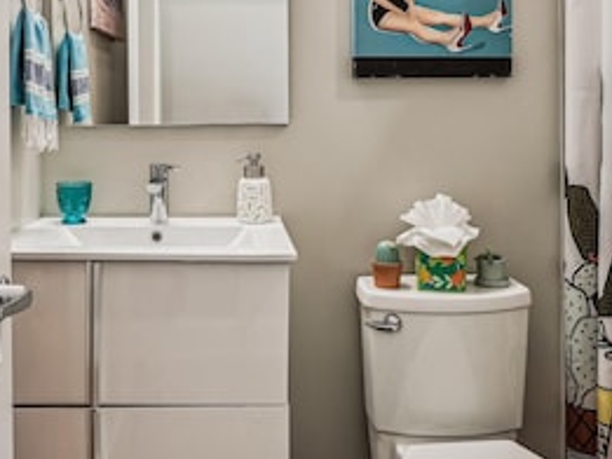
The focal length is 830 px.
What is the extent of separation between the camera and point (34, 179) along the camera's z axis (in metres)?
2.06

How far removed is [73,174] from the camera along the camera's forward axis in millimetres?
2132

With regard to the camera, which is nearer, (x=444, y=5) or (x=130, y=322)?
(x=130, y=322)

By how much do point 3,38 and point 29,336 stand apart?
2.79 ft

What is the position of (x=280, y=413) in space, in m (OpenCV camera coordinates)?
(-0.06, 0.37, 1.75)

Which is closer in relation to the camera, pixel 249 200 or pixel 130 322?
pixel 130 322

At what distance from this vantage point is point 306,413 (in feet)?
7.31

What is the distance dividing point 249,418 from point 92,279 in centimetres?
43

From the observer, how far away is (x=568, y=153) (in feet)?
6.87

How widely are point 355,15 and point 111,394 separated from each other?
1109mm

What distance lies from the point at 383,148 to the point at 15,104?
0.94m

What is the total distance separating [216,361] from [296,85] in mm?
788

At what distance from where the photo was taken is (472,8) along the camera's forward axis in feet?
7.01

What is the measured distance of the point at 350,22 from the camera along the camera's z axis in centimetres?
213

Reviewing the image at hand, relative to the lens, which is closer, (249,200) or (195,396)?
(195,396)

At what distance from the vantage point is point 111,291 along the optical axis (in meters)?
1.70

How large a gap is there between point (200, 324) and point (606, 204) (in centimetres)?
95

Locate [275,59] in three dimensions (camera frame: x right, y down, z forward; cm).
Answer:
(-8, -44, 211)

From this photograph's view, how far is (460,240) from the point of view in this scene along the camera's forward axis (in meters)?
1.98

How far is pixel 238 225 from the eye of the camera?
2.06 metres

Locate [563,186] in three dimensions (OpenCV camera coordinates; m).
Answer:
(0.66, -0.12, 2.18)
